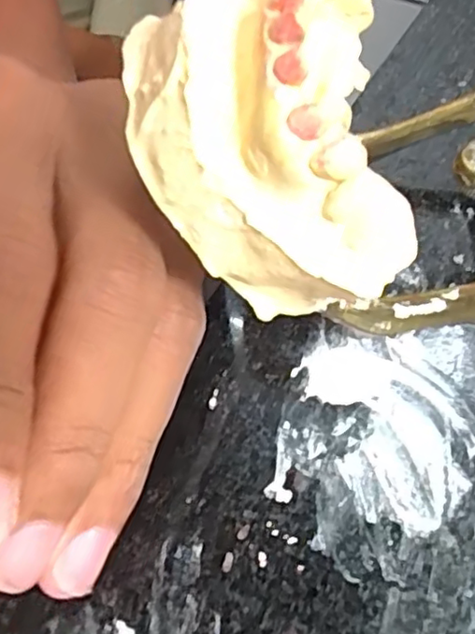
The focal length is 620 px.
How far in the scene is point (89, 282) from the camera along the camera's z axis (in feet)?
0.36

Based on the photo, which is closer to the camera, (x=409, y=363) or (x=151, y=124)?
(x=151, y=124)

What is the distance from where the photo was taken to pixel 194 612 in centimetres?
14.1

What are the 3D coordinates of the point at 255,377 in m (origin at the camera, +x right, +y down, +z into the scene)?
(0.005, 0.014, 0.155)

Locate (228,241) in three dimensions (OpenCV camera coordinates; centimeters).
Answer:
(-0.1, -1.3, 10.4)

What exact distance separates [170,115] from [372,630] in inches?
4.30

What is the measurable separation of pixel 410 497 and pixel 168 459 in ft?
0.18

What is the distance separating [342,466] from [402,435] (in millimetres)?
15

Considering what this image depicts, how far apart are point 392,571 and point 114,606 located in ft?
0.19

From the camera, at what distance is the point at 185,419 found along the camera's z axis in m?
0.15

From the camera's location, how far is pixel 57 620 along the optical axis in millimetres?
145

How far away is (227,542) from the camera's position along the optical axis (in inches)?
5.67

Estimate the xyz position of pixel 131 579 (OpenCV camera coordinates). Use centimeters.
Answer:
(-2.1, 5.4, 14.5)

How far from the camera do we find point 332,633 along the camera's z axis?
0.14 meters

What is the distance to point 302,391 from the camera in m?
0.15

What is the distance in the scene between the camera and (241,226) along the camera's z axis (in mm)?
100

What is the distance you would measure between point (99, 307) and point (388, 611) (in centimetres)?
8.6

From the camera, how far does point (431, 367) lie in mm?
148

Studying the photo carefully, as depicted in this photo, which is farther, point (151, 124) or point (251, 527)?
point (251, 527)
